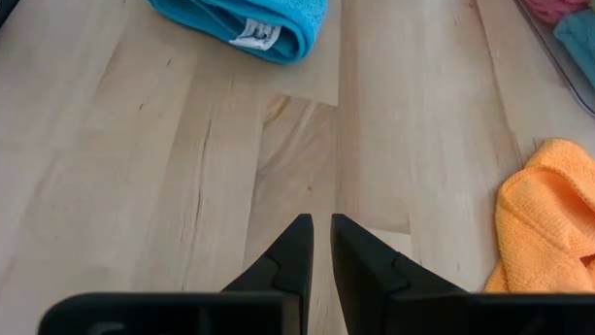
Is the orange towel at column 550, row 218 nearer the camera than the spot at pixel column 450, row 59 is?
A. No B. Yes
B. Yes
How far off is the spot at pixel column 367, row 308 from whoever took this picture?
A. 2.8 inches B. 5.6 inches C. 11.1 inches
A. 2.8 inches
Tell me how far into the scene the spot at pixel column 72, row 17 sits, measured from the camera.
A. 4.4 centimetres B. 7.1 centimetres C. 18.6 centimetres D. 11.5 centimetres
C. 18.6 centimetres
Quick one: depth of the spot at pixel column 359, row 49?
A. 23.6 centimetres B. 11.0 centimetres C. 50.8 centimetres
A. 23.6 centimetres
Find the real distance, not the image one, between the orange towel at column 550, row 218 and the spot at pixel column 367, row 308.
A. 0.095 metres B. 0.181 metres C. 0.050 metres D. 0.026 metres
B. 0.181 metres
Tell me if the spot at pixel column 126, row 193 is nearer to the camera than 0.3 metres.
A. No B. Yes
B. Yes
